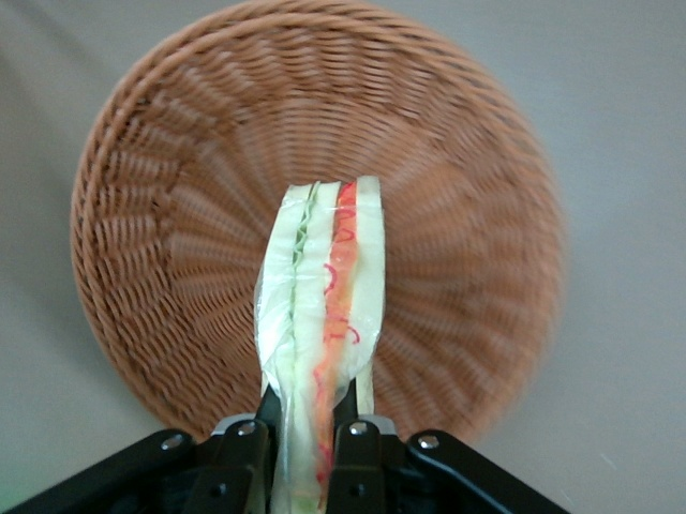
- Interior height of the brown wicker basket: 4.8 centimetres
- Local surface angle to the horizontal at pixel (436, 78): 57°
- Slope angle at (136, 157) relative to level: 61°
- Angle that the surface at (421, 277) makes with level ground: 1°
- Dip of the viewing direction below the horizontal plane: 74°
